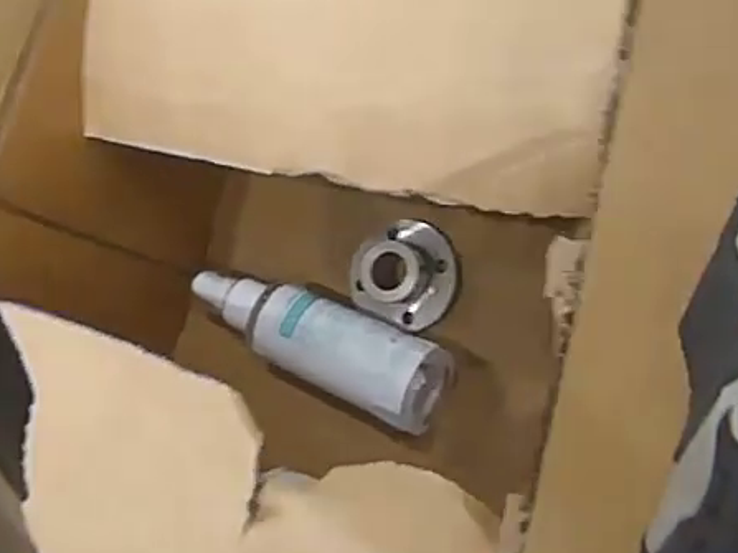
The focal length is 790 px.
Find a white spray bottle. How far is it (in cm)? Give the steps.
Pixel: (327, 337)
Edge pixels: (299, 379), (335, 301)
Apparent size = √((335 − 299)² + (379 − 301)²) = 86 px
Physical size ≈ 4.0 cm
Depth = focal length × physical size ÷ apparent size = 790 × 4.0 ÷ 86 = 36.7 cm
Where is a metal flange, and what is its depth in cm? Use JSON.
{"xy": [402, 273], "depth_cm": 38.3}
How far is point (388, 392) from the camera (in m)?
0.34
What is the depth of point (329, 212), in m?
0.43
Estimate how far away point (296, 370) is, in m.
0.37
